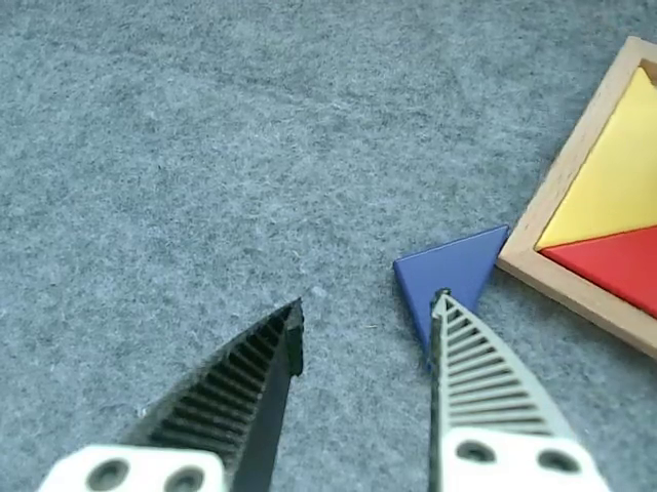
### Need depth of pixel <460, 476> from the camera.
67 millimeters.

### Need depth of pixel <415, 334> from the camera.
176 millimeters.

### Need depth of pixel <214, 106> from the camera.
218 millimeters.

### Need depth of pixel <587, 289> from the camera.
166 millimeters.

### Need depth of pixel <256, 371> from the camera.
101 millimeters.

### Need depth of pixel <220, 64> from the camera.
226 millimeters.

